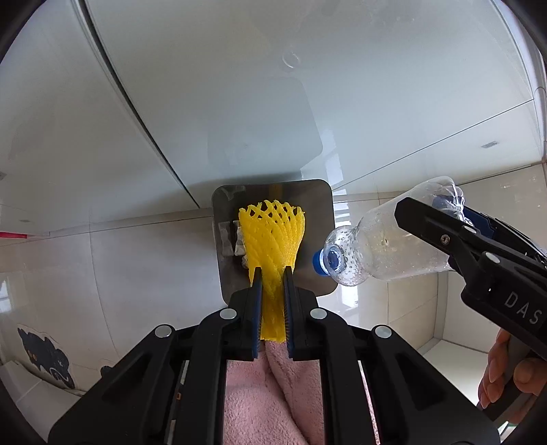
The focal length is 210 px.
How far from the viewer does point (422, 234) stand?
89mm

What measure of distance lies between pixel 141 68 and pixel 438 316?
152.6cm

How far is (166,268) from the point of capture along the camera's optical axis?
0.611m

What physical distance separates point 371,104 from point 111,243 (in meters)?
0.796

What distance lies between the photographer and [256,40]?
0.080 meters

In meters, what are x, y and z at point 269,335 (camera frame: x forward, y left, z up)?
(0.108, 0.002, -0.066)

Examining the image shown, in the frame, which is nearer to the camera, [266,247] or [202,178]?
[266,247]

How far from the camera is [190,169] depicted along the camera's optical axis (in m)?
0.264

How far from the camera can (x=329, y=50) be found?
3.52 inches

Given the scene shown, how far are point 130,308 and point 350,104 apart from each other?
817mm

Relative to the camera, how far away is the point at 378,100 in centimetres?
14.3

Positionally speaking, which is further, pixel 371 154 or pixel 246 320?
pixel 371 154

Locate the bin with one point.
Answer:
(315, 205)

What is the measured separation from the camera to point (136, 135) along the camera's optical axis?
145mm

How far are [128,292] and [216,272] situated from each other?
338 millimetres

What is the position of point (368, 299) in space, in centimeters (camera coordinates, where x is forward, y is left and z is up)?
(79.8, -40.7, -34.0)

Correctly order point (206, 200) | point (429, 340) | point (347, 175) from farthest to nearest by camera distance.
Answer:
point (429, 340)
point (206, 200)
point (347, 175)

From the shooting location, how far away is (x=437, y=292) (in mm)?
919
